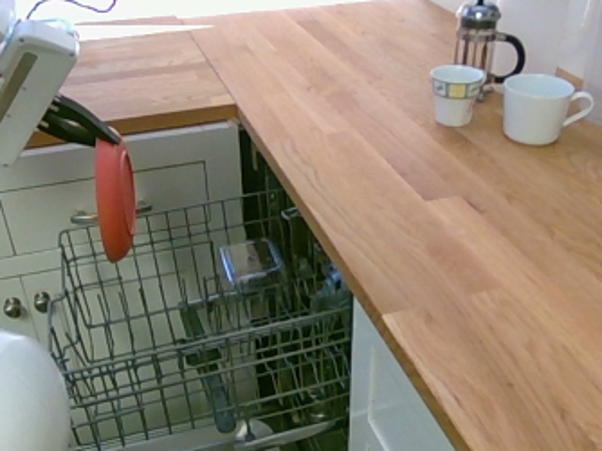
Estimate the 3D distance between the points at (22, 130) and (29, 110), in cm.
3.3
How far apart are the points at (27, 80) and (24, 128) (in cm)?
7.2
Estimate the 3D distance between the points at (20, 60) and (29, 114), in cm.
7.4
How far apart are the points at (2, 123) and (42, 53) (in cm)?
11.7
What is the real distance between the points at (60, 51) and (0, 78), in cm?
8.2
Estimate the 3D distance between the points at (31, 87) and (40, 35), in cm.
7.0
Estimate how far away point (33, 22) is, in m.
0.834
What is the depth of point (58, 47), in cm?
82.9
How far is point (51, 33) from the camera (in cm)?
83.6
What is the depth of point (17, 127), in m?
0.893
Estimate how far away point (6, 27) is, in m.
0.805
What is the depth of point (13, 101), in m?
0.869
